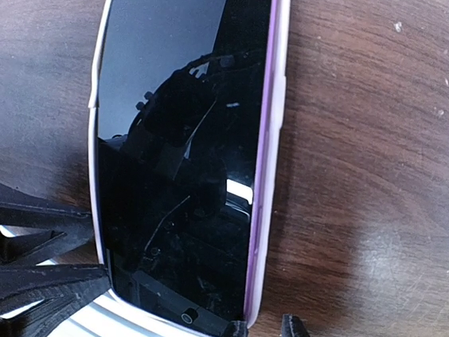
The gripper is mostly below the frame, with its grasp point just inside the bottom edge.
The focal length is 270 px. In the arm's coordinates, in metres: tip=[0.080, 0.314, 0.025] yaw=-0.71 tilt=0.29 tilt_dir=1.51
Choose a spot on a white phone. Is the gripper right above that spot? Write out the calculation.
White phone: at (183, 158)
Spot straight below the gripper: (270, 304)
Error right in the image ≈ -0.026 m
Error up in the image ≈ 0.064 m
Image right, in the arm's axes = (cos(yaw), sin(yaw)) = (cos(-0.71), sin(-0.71)) = (0.758, -0.652)
Image up, in the arm's axes = (-sin(yaw), cos(yaw)) = (0.652, 0.758)
Move = error right × image right + error up × image up = -0.026 × (0.758, -0.652) + 0.064 × (0.652, 0.758) = (0.022, 0.065) m
Target = tip + move = (0.080, 0.314) + (0.022, 0.065) = (0.102, 0.379) m
Distance to move = √(0.022² + 0.065²) = 0.069 m
Lined up (within 0.02 m)? 0.069 ≥ 0.02, so no
